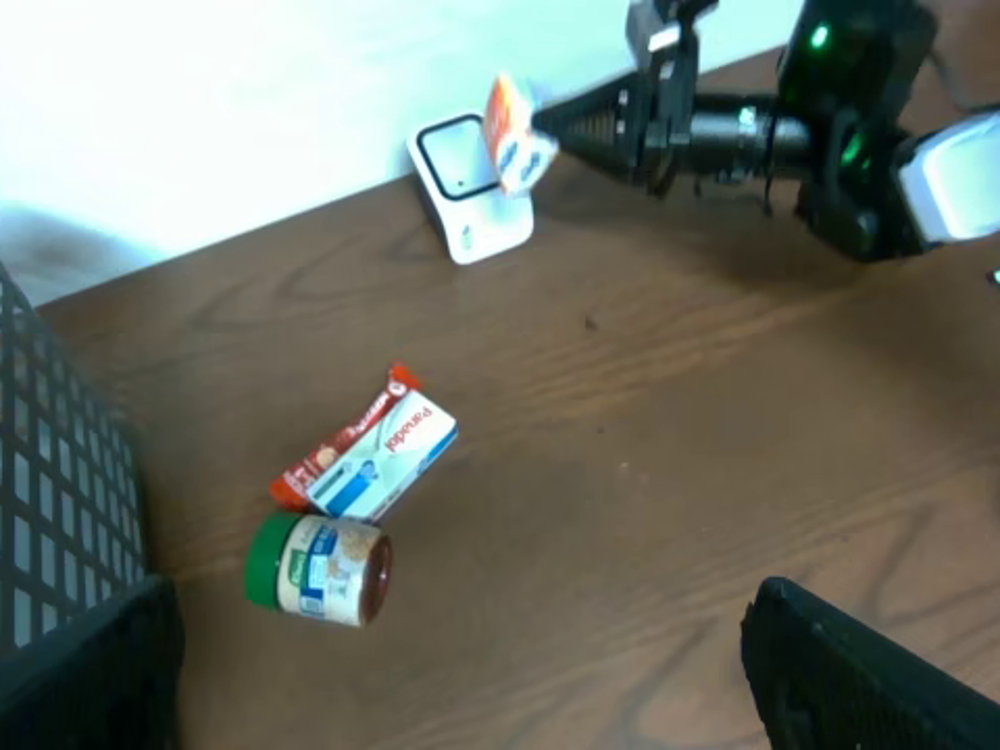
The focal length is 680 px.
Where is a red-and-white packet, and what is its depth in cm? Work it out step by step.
Pixel: (292, 486)
Edges: (281, 503), (411, 374)
Apparent span = √((411 - 281)² + (503 - 374)²) = 183 px
Actual span ≈ 15.1 cm
Distance = focal length × actual span / apparent span = 680 × 15.1 / 183 = 56.1 cm
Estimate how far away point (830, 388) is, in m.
0.56
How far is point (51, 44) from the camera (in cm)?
51.9
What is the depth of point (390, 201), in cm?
72.7
